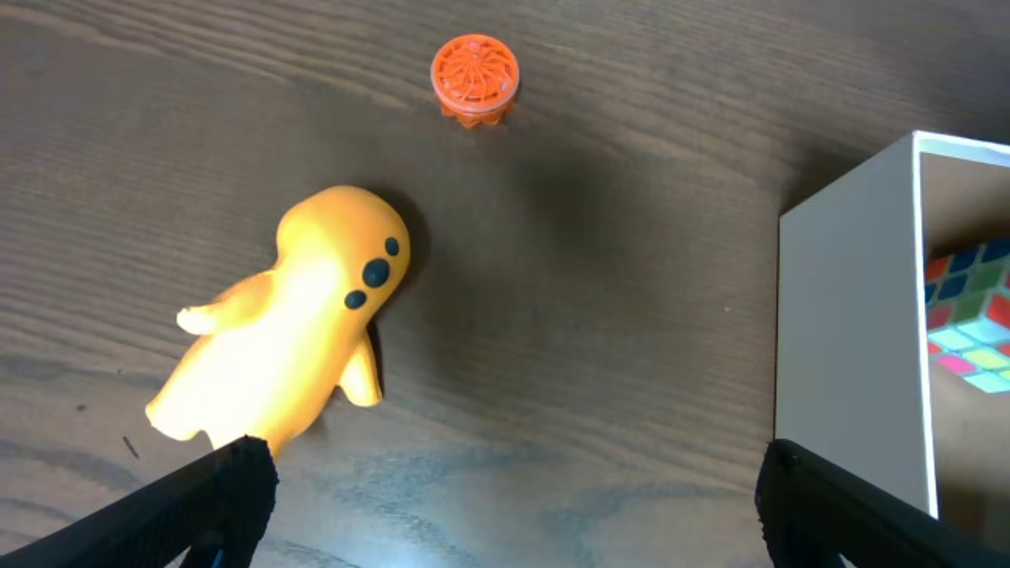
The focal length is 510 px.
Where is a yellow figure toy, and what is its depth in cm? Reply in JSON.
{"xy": [292, 322], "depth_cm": 22.0}
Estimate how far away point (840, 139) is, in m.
0.332
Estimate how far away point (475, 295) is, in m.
0.290
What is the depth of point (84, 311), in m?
0.273
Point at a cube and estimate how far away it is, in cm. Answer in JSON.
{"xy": [971, 308], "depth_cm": 25.4}
